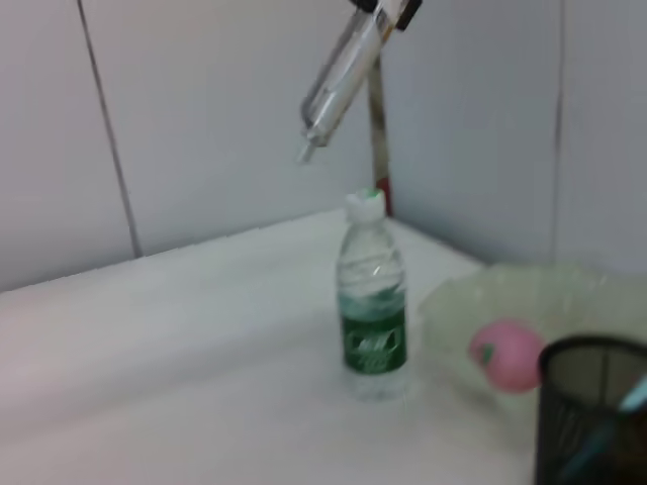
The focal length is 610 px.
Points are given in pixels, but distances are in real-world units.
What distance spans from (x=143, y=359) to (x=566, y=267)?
44.3 centimetres

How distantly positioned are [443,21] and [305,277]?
14.65 inches

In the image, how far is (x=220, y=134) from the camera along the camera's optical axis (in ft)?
3.01

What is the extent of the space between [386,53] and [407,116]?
106mm

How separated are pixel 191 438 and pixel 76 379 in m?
0.17

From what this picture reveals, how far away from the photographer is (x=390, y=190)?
104.6 centimetres

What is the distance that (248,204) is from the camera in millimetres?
973

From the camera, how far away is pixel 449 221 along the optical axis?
0.89 meters

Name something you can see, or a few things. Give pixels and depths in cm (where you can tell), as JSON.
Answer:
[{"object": "hanging pen", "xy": [344, 67]}, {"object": "bottle", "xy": [374, 303], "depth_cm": 50.3}]

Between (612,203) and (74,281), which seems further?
(74,281)

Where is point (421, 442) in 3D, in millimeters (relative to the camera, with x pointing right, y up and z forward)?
(71, -156, 484)

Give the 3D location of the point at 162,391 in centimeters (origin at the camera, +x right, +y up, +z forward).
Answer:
(-15.9, -13.9, 58.1)

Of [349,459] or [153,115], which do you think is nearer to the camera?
[349,459]

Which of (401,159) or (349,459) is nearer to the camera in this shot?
(349,459)

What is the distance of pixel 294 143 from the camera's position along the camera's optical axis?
0.97 m

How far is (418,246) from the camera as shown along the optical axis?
2.814 ft

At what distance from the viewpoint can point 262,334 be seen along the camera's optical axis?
665mm

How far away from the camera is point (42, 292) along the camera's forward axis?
2.712 feet
